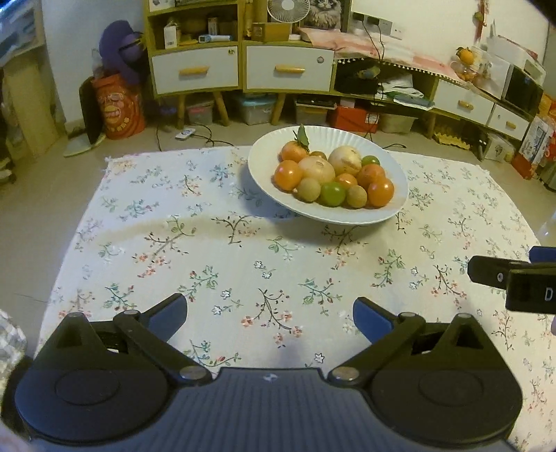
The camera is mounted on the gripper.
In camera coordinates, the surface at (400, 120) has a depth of 111.0 cm.
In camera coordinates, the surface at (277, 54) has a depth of 84.9 cm.
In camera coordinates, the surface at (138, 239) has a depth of 27.0 cm.
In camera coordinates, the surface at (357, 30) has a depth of 92.9 cm.
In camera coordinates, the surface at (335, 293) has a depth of 24.5 cm.
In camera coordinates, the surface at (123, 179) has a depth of 34.4 cm.
